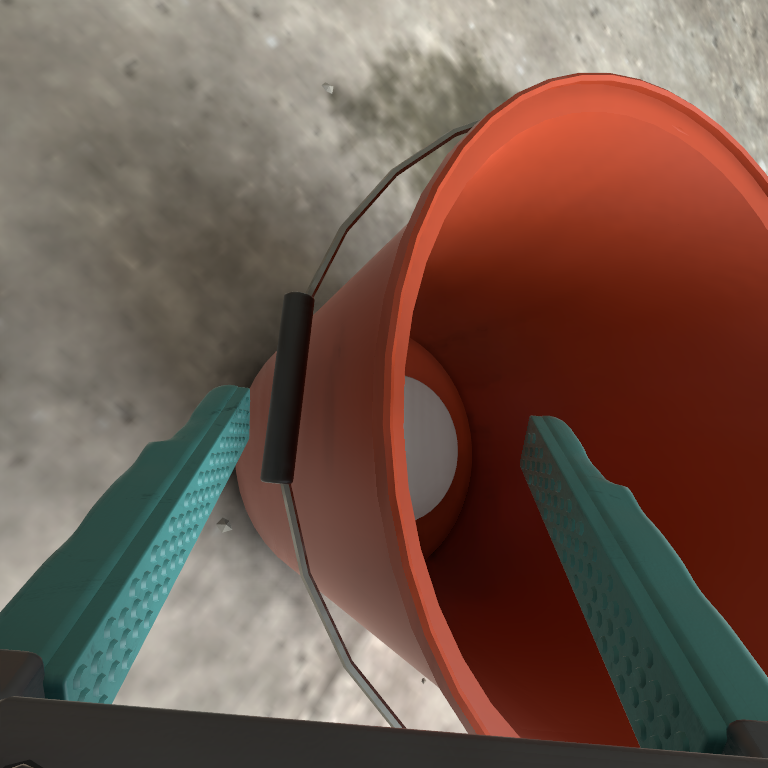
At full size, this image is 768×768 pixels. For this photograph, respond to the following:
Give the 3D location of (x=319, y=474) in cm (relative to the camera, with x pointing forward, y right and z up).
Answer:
(22.1, -2.5, -3.5)

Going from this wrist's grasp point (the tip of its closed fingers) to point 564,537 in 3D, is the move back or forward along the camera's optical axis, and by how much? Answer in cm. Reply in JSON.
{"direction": "back", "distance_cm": 4.1}

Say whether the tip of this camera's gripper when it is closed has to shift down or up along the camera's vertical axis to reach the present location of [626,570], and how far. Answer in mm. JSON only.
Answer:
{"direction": "down", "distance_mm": 21}

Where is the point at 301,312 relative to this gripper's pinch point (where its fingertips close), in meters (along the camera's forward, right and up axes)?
(0.040, -0.031, 0.039)

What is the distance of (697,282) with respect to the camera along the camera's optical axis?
315mm

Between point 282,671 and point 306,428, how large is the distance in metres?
0.24

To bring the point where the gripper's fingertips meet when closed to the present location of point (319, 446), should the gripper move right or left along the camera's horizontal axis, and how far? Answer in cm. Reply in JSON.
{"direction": "left", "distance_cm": 2.6}

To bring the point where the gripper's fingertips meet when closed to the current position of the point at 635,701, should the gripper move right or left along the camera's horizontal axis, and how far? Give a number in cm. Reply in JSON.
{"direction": "right", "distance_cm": 3.9}

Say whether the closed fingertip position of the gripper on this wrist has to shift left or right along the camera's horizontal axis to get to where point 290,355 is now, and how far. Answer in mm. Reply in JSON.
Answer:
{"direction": "left", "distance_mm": 35}

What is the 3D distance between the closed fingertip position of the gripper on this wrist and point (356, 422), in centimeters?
2.0

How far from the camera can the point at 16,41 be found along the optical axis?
1.184ft

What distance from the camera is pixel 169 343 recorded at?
384 millimetres

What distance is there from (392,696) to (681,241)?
1.219 ft

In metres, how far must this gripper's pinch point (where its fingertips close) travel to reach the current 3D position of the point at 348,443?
0.03

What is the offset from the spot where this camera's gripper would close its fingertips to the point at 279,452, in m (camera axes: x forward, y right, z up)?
(0.029, -0.037, -0.011)

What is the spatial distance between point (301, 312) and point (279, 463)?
5.5 centimetres

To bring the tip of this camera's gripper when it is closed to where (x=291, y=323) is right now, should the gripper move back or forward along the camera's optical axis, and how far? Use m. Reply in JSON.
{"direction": "forward", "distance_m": 0.039}

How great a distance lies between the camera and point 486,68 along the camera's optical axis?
57.1cm

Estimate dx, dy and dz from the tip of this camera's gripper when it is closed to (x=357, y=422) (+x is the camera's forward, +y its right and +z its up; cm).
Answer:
(1.6, -1.0, 0.0)

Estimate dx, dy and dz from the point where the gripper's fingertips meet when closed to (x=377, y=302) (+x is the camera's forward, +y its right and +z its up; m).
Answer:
(0.023, -0.003, 0.040)
